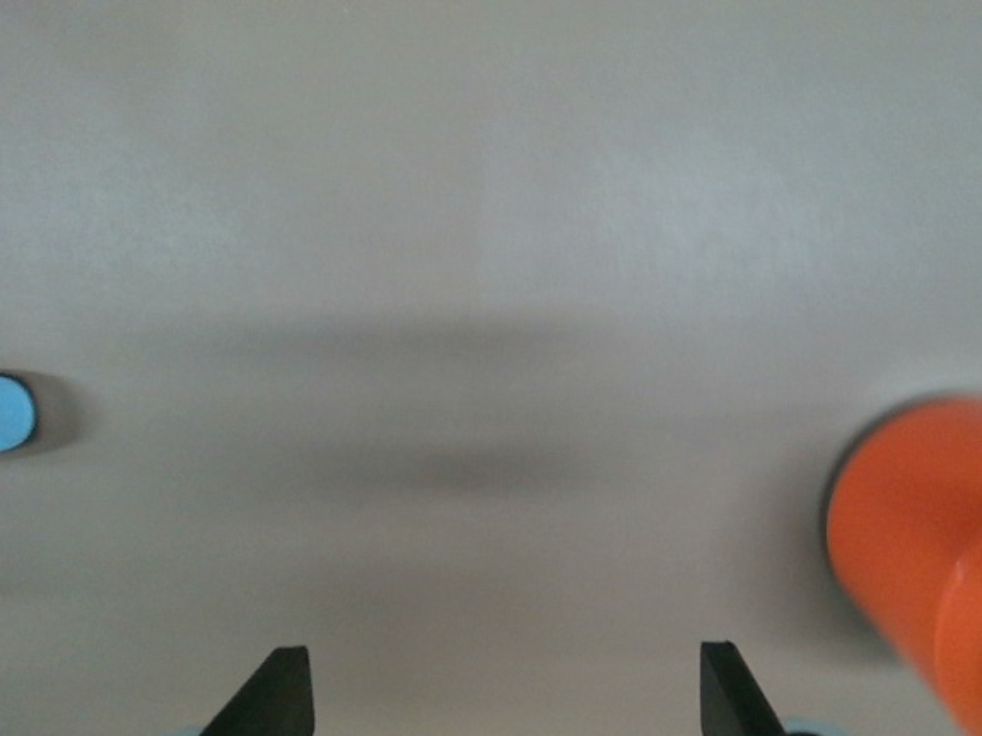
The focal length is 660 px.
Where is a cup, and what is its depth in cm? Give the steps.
Position in the image: (12, 412)
Edge pixels: (19, 378), (19, 448)
Apparent size = 448 - 378 = 70 px
Actual size ≈ 5.4 cm
Distance = focal length · actual size / apparent size = 660 · 5.4 / 70 = 50.9 cm
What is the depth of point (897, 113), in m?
0.424
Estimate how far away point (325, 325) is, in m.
0.484
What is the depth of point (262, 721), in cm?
12.5
